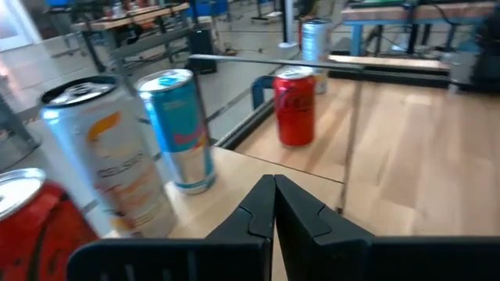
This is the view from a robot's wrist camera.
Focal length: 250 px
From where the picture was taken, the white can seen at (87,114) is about 16.7 centimeters away.
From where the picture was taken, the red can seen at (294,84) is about 36.8 centimeters away.
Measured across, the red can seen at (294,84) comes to 6.0 centimeters.
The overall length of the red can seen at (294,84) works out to 12.6 centimeters.
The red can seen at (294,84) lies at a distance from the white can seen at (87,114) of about 27.2 centimeters.
